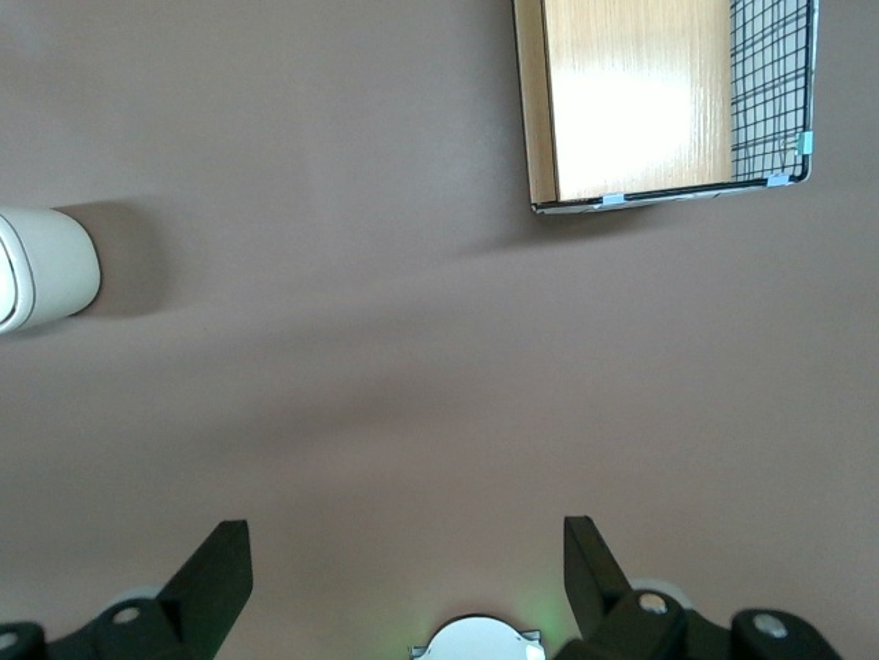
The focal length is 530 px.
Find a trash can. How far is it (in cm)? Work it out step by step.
Pixel: (50, 271)
Endpoints: (50, 209), (50, 319)
Size in pixels = 319 - 209 = 110 px
Actual size ≈ 11.8 cm
Distance from the camera = focal length × actual size / size in pixels = 530 × 11.8 / 110 = 56.9 cm
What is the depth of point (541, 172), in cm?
57.2
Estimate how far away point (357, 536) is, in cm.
71.3
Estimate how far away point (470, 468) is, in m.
0.69
